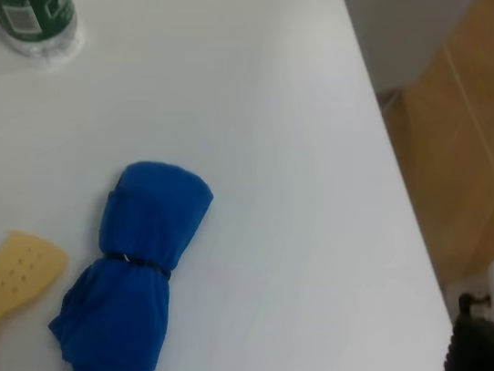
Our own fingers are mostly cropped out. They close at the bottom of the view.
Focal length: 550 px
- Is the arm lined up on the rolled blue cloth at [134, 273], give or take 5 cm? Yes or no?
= No
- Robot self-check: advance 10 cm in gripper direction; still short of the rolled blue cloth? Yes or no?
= Yes
